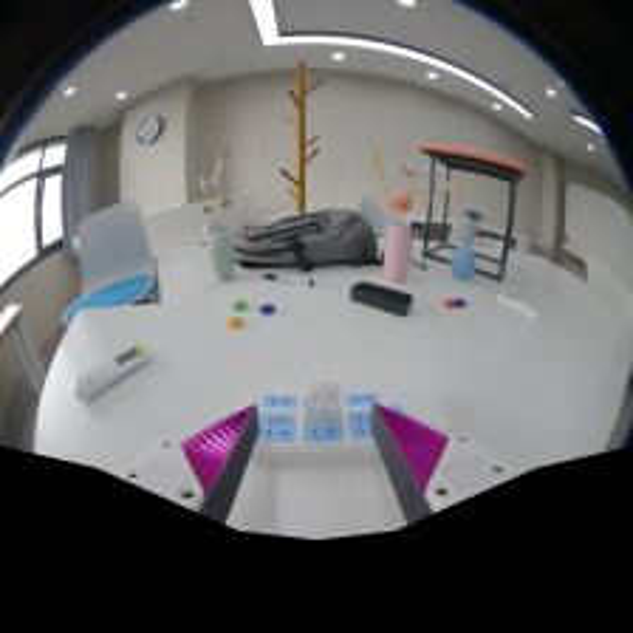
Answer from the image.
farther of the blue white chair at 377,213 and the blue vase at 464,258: the blue white chair
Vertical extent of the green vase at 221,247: 0.14 m
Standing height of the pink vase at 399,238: 0.15 m
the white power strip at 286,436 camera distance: 0.22 m
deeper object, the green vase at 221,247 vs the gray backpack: the gray backpack
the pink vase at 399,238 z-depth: 0.60 m
